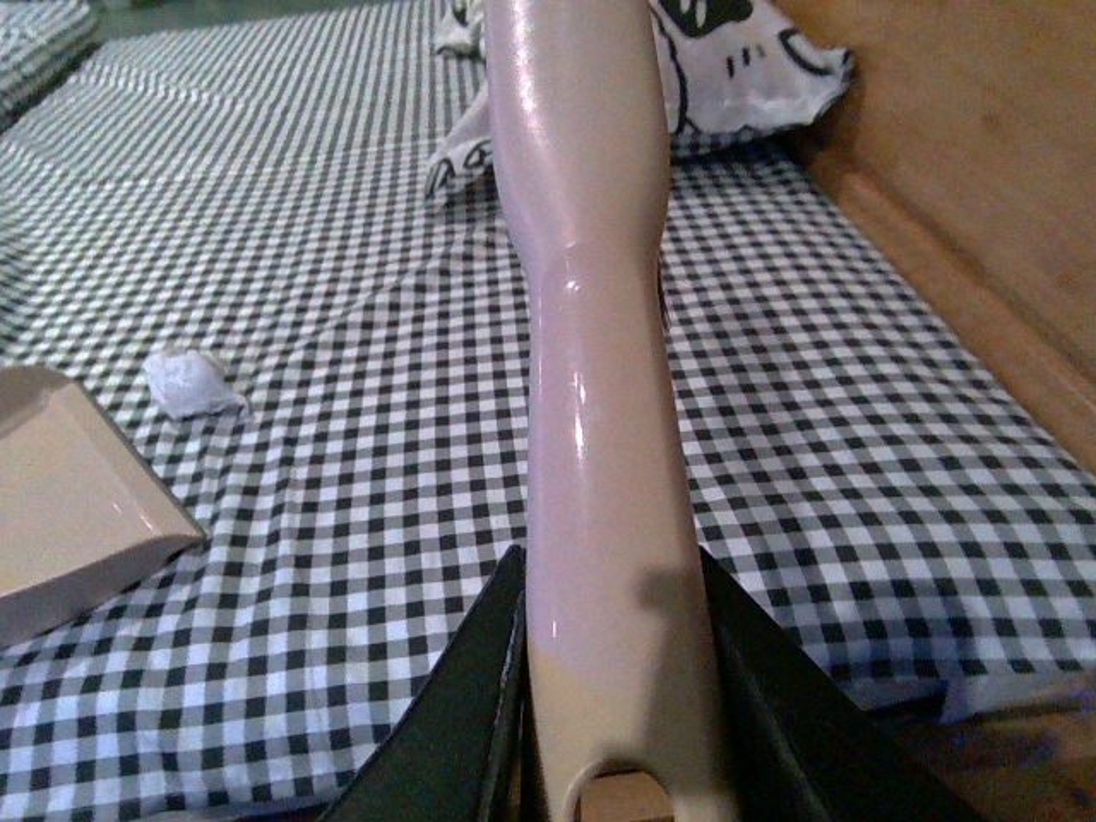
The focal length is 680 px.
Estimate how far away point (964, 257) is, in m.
0.50
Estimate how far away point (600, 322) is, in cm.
10.2
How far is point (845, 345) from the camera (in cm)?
51.7
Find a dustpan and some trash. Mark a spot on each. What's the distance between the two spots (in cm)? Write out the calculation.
Dustpan: at (60, 497), depth ≈ 46.3 cm
Trash: at (190, 382), depth ≈ 49.7 cm
Difference across the image ≈ 10.8 cm
Depth difference = 49.7 − 46.3 = 3.4 cm
Straight-line distance = √(difference across the image² + depth difference²) = √(10.8² + 3.4²) = 11.3 cm
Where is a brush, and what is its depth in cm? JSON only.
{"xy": [591, 343], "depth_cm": 10.0}
